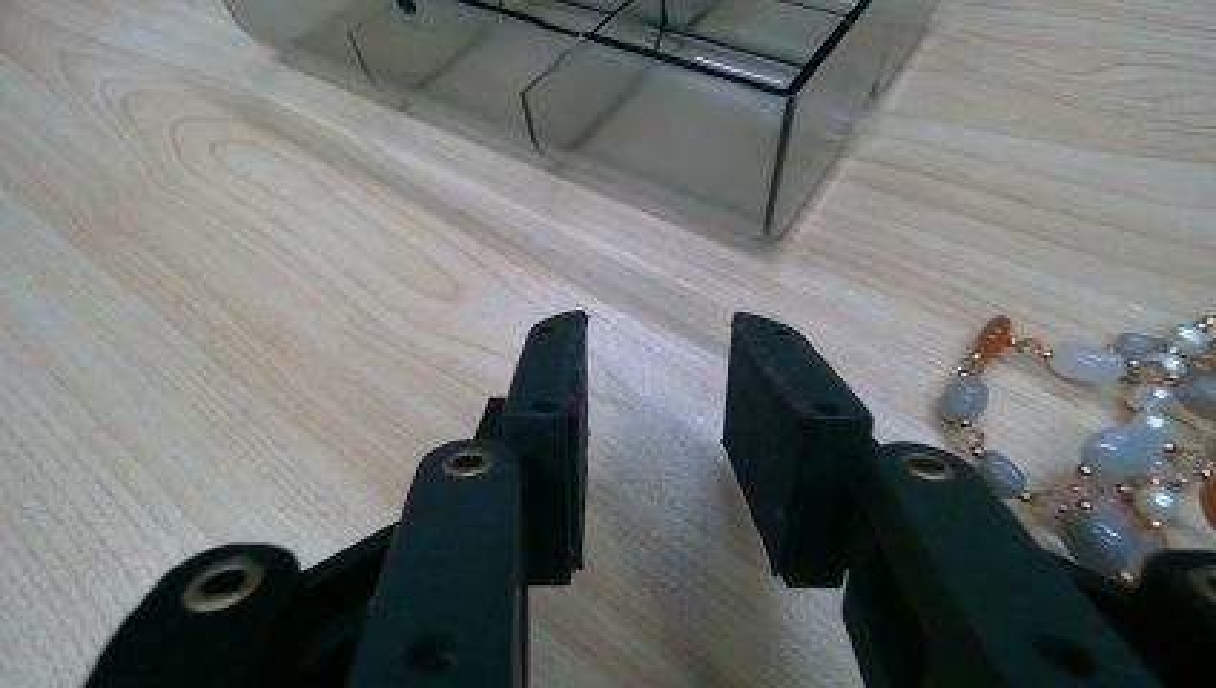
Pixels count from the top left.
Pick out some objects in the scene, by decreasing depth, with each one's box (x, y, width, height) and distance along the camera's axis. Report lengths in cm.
- clear plastic organizer tray: [227, 0, 708, 235], 10.9 cm
- beaded stone necklace: [938, 315, 278, 270], 9.9 cm

